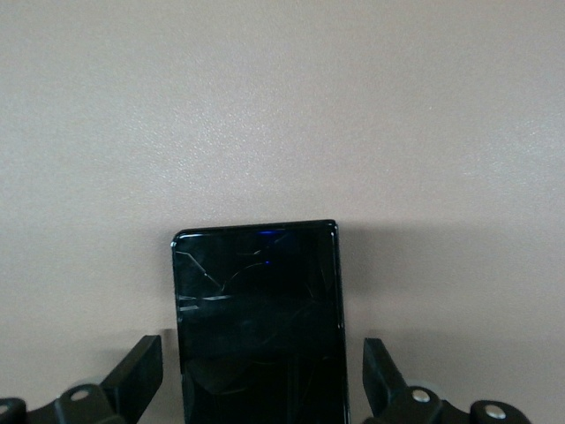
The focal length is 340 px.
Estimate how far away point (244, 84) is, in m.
0.154
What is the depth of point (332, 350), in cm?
14.0
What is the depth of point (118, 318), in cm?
15.6
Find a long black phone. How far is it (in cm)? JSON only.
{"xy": [258, 287], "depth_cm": 13.9}
